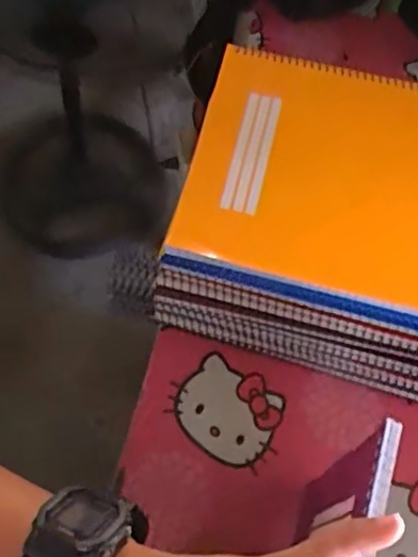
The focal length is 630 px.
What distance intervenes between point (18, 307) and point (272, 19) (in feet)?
3.334

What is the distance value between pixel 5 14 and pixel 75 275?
683mm

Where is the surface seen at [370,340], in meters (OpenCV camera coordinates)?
(0.115, 0.043, 0.459)

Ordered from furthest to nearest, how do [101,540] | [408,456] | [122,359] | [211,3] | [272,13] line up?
1. [122,359]
2. [211,3]
3. [272,13]
4. [408,456]
5. [101,540]

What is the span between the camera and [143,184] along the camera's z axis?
1.363m

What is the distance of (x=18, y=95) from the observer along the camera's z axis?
4.999ft

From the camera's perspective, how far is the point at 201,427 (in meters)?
0.506

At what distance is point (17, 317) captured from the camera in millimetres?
1500

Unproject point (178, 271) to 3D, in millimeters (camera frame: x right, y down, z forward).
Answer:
(-22, -5, 450)

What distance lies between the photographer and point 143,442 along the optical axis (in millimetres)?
495

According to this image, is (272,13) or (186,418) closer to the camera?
(186,418)

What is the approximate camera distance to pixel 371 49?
0.741 metres

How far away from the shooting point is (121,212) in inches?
57.39

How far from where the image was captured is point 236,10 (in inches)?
29.77

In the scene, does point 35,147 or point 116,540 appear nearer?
point 116,540

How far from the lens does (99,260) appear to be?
4.724 feet

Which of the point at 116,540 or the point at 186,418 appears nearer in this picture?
the point at 116,540

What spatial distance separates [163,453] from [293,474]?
99 millimetres

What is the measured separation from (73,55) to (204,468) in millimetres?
708

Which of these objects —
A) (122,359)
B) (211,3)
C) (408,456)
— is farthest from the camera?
(122,359)

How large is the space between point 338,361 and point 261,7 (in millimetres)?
426

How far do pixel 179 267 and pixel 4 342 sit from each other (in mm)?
1175

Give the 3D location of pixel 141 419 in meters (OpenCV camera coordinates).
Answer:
(-0.053, 0.109, 0.502)
